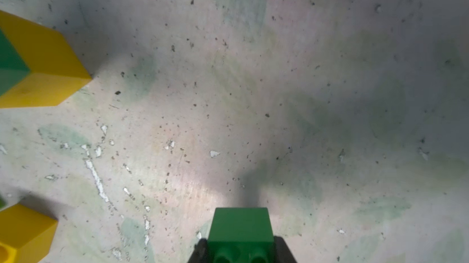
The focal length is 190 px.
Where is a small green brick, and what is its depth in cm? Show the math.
Position in the image: (240, 240)
Endpoints: (207, 240), (273, 240)
Span in pixels = 273 − 207 = 66 px
Actual span ≈ 3.0 cm
Distance from the camera = focal length × actual span / span in pixels = 190 × 3.0 / 66 = 8.6 cm
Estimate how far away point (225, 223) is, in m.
0.101
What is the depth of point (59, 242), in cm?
14.9
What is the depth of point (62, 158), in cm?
13.7
